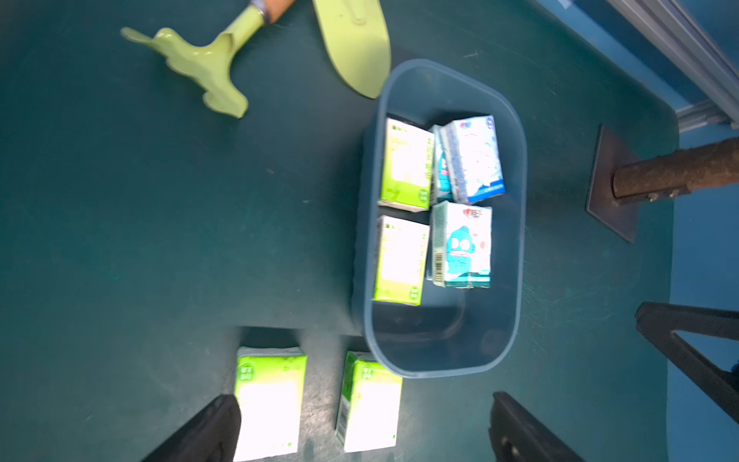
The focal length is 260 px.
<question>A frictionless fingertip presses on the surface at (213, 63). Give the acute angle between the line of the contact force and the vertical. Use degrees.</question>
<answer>10</answer>
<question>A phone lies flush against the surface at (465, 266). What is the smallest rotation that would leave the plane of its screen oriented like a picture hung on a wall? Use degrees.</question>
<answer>84</answer>
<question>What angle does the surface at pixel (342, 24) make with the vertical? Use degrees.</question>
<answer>76</answer>
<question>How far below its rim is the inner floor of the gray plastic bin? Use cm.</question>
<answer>5.9</answer>
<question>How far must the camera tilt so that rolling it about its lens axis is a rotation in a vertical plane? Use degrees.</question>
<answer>66</answer>
